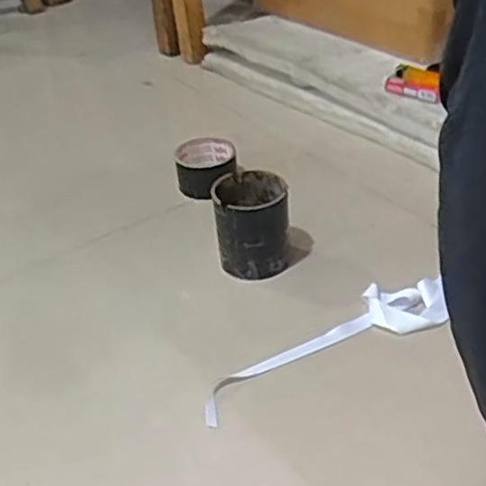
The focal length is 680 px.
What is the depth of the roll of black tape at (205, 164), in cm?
92.6
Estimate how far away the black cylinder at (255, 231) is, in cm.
78.5
